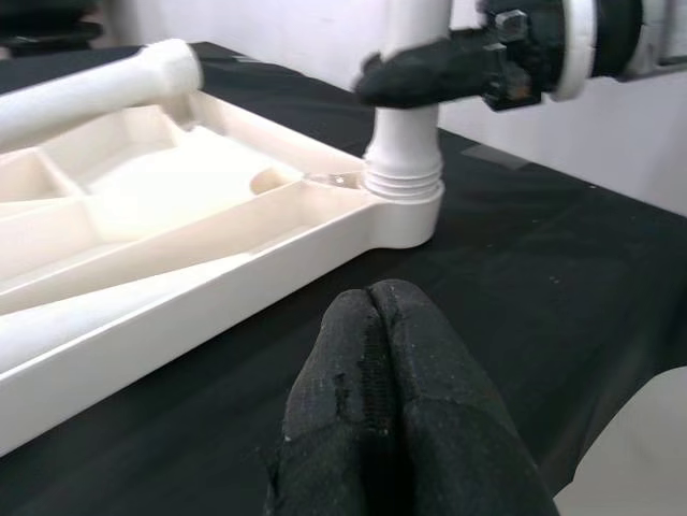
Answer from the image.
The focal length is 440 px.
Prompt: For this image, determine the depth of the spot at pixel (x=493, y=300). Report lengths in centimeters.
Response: Estimated at 27.5 centimeters.

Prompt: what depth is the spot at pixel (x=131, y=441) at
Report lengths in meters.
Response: About 0.192 meters from the camera.

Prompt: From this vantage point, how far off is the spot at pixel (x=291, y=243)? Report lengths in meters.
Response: It's about 0.240 meters away.

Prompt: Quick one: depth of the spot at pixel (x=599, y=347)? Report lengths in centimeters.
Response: Somewhere near 25.5 centimeters.

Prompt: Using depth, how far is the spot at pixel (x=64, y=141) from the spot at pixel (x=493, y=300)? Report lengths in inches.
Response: It comes to 14.1 inches.

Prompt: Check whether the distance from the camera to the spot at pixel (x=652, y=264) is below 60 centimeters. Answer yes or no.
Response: Yes

